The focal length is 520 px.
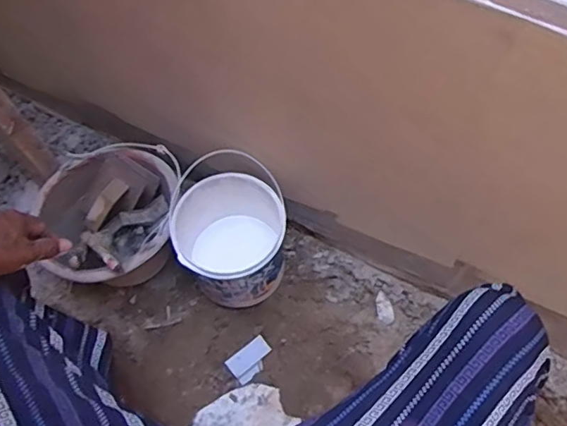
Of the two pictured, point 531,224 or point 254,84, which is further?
point 254,84

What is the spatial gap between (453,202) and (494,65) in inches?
9.06

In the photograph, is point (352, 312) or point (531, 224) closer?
point (531, 224)

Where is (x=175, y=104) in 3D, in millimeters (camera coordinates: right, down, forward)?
(-233, -234, 1132)

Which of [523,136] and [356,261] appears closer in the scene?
[523,136]

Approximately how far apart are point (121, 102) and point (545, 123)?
0.80 metres

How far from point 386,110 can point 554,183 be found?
0.953ft

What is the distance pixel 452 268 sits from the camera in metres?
0.88

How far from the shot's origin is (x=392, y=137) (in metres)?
0.88

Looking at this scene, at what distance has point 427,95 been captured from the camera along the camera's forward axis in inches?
33.32

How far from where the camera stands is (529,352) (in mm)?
554

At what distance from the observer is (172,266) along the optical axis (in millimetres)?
1004

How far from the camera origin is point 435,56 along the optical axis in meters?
0.82

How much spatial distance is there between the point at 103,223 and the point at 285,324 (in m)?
0.39

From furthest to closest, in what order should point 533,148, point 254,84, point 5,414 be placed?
point 254,84 > point 533,148 > point 5,414

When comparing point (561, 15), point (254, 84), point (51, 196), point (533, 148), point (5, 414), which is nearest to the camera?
point (561, 15)

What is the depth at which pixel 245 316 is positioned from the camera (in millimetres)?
1029

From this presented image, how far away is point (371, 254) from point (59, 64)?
71.6cm

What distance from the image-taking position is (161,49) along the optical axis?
105.2cm

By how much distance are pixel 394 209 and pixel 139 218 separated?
1.492ft

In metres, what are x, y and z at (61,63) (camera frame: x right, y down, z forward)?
(-0.436, -0.293, 1.038)

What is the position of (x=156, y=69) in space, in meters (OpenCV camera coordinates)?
(-0.261, -0.293, 1.077)

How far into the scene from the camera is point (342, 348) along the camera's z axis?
3.320 feet
